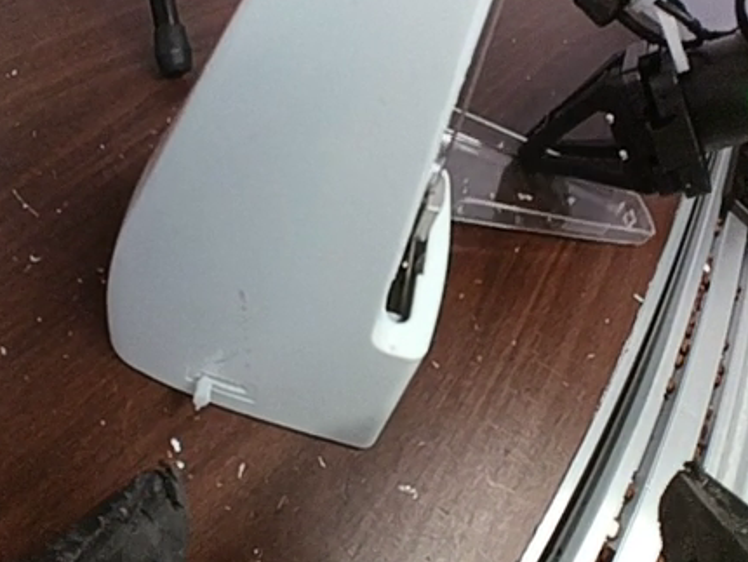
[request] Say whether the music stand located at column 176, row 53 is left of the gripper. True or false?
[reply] true
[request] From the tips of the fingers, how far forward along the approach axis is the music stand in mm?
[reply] 209 mm
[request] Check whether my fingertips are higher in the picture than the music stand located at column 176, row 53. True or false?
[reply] false
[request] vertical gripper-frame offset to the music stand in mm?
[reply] up 45 mm
